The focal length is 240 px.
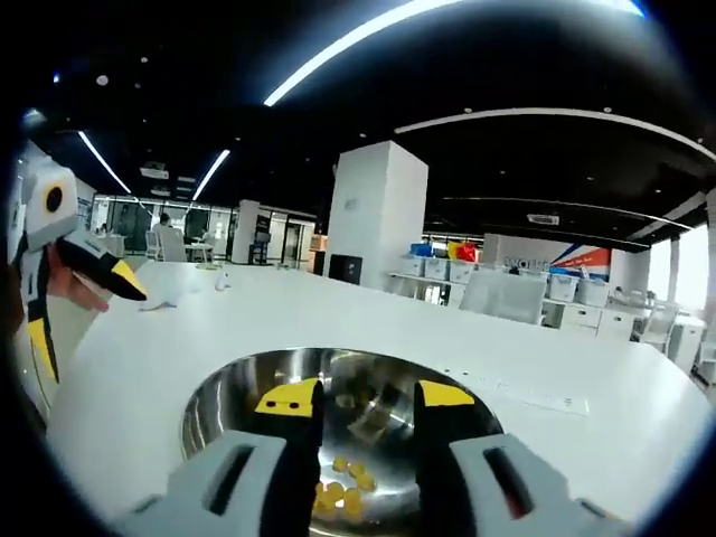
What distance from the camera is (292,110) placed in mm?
2454

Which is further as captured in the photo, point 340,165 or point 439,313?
point 340,165

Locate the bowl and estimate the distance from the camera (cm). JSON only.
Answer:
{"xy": [212, 404], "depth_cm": 10.6}

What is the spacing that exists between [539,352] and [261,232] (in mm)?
6742

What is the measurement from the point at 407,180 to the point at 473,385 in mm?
3217

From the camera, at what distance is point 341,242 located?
327.0 centimetres

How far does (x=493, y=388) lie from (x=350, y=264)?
2.601 m

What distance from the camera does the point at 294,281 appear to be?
1.207m

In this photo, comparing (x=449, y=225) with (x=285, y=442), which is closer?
(x=285, y=442)

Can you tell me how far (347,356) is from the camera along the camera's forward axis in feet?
0.667

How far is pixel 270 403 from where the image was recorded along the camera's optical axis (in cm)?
8.1

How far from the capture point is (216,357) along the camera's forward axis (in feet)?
0.972

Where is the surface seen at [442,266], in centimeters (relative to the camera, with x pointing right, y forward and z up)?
(76.4, 237.6, 3.2)

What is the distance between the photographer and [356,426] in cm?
16.0

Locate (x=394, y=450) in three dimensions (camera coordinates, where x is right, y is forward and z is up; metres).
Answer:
(0.018, 0.133, -0.130)

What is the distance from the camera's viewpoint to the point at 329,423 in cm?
16.3

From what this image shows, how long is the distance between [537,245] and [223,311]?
333.09 inches

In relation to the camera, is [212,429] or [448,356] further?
[448,356]
